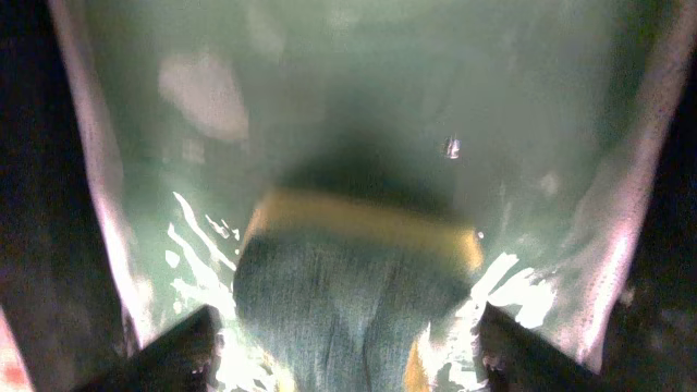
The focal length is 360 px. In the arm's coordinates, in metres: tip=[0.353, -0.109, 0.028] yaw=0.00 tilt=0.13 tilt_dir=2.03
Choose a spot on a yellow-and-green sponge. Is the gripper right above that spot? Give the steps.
Yellow-and-green sponge: at (349, 272)
Where the gripper would land: (349, 310)
Offset right in the picture ≈ 0.000 m
Offset up in the picture ≈ 0.010 m
Picture right, in the arm's axes = (cos(yaw), sin(yaw)) = (cos(0.00), sin(0.00)) = (1.000, 0.000)
Picture up, in the arm's axes = (-sin(yaw), cos(yaw)) = (0.000, 1.000)
Move = offset right × picture right + offset up × picture up = 0.000 × (1.000, 0.000) + 0.010 × (0.000, 1.000) = (0.000, 0.010) m
Goal = tip + move = (0.353, -0.109) + (0.000, 0.010) = (0.353, -0.099) m
Length of the move = √(0.000² + 0.010²) = 0.010 m
Lined up (within 0.02 m)? 0.010 < 0.02, so yes
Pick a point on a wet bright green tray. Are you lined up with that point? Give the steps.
Wet bright green tray: at (359, 86)
Where the gripper would land: (349, 310)
Offset right in the picture ≈ 0.001 m
Offset up in the picture ≈ 0.059 m
Picture right, in the arm's axes = (cos(yaw), sin(yaw)) = (cos(0.00), sin(0.00)) = (1.000, 0.000)
Picture up, in the arm's axes = (-sin(yaw), cos(yaw)) = (0.000, 1.000)
Move = offset right × picture right + offset up × picture up = 0.001 × (1.000, 0.000) + 0.059 × (0.000, 1.000) = (0.001, 0.059) m
Goal = tip + move = (0.353, -0.109) + (0.001, 0.059) = (0.354, -0.050) m
Length of the move = √(0.001² + 0.059²) = 0.059 m
Lined up (within 0.02 m)? 0.059 ≥ 0.02, so no
